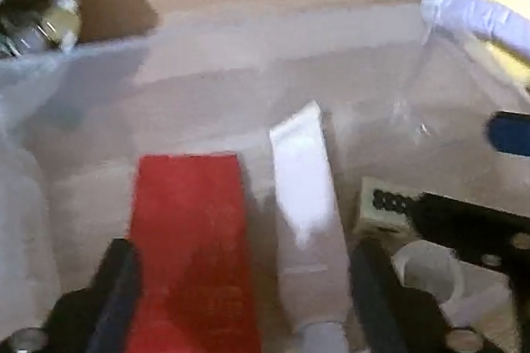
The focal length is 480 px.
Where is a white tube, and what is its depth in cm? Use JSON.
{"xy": [314, 266], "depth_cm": 20.8}
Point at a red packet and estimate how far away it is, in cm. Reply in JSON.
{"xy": [193, 343], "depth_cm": 16.0}
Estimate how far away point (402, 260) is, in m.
0.20
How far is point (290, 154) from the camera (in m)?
0.26
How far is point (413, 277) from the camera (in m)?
0.19
